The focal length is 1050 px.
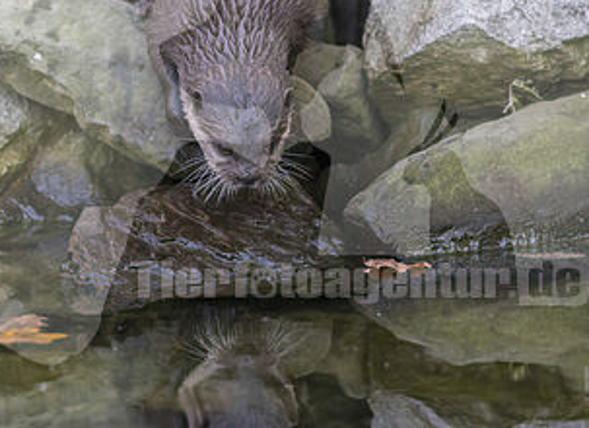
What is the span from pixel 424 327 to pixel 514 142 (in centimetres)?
85

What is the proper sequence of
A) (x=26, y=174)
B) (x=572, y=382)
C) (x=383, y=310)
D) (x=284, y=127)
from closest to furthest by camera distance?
(x=572, y=382)
(x=383, y=310)
(x=284, y=127)
(x=26, y=174)

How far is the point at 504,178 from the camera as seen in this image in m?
3.29

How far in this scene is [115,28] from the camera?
13.3 feet

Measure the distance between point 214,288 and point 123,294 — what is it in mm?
270

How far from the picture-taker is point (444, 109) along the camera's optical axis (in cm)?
378

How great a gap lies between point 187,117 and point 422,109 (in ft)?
2.80

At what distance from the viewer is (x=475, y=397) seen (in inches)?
89.6

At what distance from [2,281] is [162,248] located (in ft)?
1.74

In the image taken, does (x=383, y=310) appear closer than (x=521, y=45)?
Yes

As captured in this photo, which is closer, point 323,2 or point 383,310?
point 383,310

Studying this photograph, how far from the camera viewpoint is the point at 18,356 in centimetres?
264

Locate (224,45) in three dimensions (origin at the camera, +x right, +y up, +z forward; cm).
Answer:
(-24, 58, 358)

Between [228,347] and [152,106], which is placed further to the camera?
[152,106]

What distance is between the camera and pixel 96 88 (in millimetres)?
3945

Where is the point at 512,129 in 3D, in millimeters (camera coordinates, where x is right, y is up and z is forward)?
(690, 269, 3336)

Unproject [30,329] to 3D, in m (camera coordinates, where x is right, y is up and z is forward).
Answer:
(-0.71, -0.31, 2.84)

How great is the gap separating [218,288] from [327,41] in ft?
5.40

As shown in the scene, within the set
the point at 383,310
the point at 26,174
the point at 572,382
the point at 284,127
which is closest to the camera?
the point at 572,382

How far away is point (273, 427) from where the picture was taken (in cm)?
220

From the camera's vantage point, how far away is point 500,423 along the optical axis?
7.05 ft

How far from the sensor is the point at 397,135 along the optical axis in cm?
384

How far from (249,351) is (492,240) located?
1.05 meters
